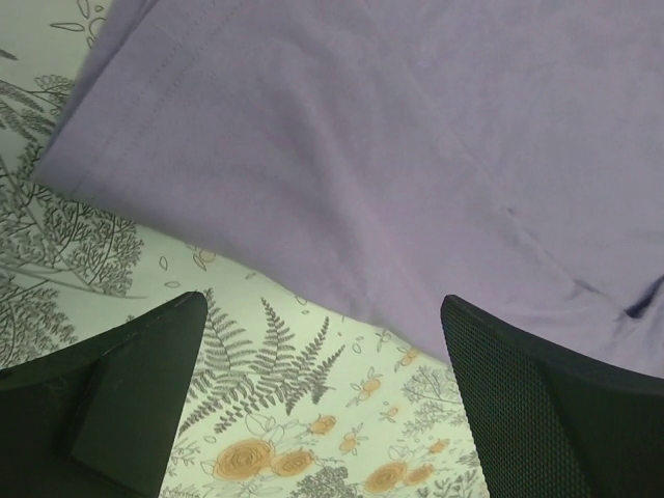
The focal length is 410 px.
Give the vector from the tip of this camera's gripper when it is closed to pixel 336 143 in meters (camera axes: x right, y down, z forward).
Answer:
(0.007, -0.067, 0.035)

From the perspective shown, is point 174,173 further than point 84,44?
Yes

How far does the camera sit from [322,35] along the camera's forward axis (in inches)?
6.29

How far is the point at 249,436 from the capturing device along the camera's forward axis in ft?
0.850

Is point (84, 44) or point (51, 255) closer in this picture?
point (84, 44)

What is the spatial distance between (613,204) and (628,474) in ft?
0.918

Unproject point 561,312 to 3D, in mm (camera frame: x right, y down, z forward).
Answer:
(192, 48, 325)

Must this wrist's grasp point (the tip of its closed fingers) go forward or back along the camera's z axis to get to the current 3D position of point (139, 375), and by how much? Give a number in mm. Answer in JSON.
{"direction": "back", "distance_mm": 51}

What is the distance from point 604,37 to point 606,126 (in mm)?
53

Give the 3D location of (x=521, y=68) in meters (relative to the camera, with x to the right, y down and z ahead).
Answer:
(0.098, -0.092, 0.201)

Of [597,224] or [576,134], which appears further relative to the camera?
[597,224]

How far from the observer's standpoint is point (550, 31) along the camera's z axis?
7.73 inches

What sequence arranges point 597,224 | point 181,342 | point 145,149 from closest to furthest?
point 181,342
point 145,149
point 597,224

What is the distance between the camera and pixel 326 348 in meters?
0.245

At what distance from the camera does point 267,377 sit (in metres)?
0.239

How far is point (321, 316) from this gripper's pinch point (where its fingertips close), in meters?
0.085

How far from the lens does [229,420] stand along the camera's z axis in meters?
0.246

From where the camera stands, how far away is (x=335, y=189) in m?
0.195

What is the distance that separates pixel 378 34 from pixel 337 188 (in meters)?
0.068

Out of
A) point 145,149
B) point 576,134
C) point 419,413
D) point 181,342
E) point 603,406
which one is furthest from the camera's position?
point 419,413

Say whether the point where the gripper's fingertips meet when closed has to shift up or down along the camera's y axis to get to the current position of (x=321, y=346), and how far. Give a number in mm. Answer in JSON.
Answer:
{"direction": "down", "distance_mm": 37}

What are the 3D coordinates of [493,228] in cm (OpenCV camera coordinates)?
(10.4, -1.5, 24.9)

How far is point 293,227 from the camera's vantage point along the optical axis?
19.7 cm

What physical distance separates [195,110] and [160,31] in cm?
2.8

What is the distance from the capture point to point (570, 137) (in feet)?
0.773

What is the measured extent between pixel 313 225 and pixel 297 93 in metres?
0.062

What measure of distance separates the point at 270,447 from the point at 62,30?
0.252m
